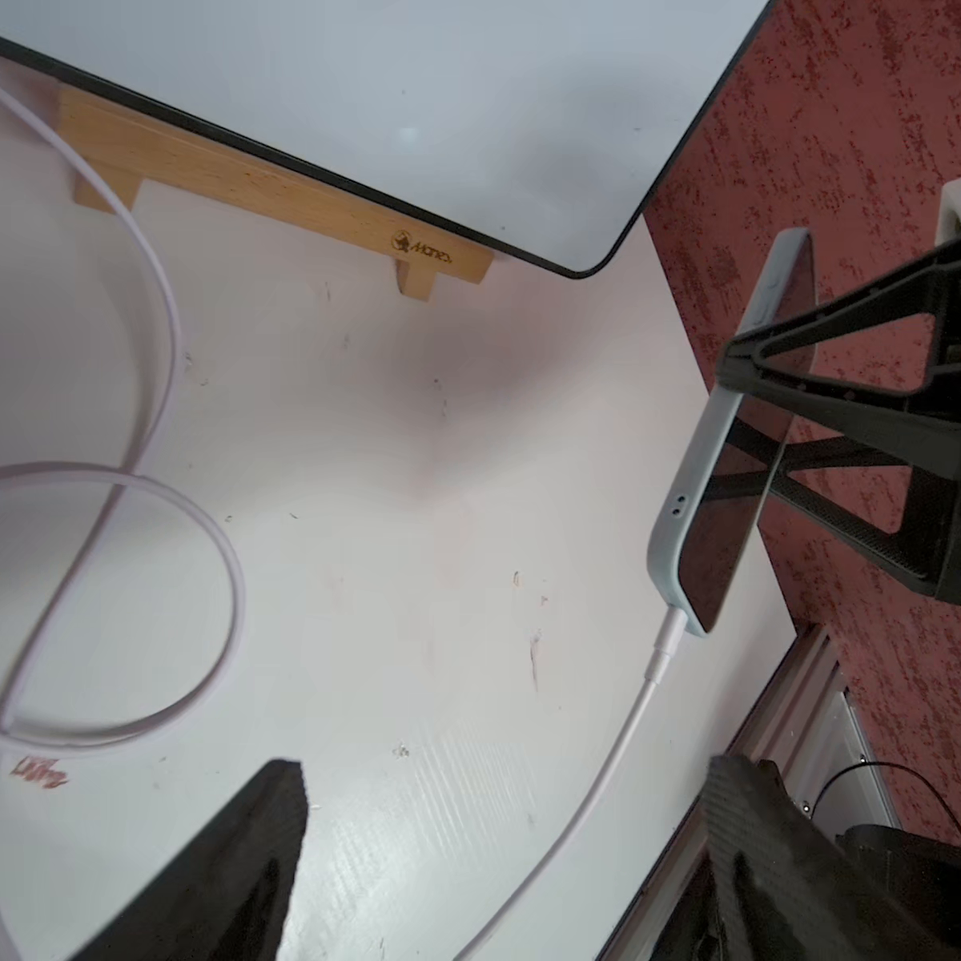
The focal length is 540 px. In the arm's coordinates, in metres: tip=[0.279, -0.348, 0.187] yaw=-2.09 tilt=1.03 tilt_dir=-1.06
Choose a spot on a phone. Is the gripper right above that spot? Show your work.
Phone: at (733, 468)
Where the gripper would land: (228, 729)
Offset right in the image ≈ 0.113 m
Offset up in the image ≈ 0.085 m
Image right, in the arm's axes = (cos(yaw), sin(yaw)) = (cos(-2.09), sin(-2.09)) = (-0.496, -0.868)
Image up, in the arm's axes = (-sin(yaw), cos(yaw)) = (0.868, -0.496)
Move = offset right × image right + offset up × image up = 0.113 × (-0.496, -0.868) + 0.085 × (0.868, -0.496) = (0.018, -0.140) m
Goal = tip + move = (0.279, -0.348) + (0.018, -0.140) = (0.297, -0.488) m
Distance to move = √(0.018² + (-0.140)²) = 0.141 m
Lined up (within 0.02 m)? 0.141 ≥ 0.02, so no
